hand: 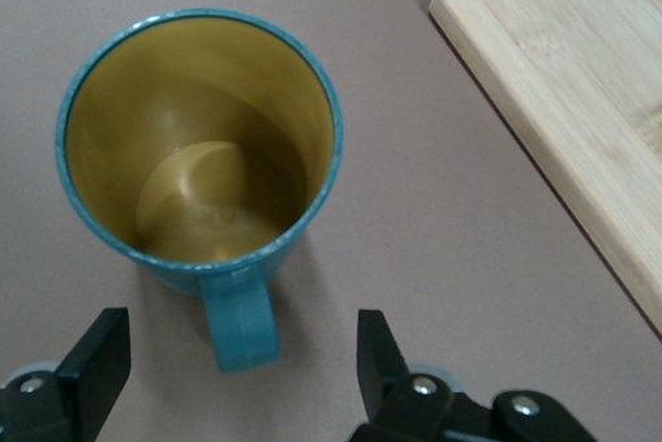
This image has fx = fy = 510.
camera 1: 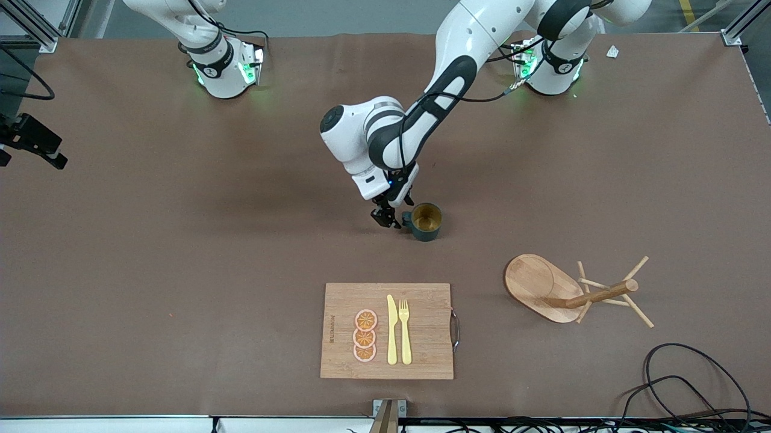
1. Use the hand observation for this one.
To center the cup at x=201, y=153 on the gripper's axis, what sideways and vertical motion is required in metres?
Left by 0.023 m, then up by 0.058 m
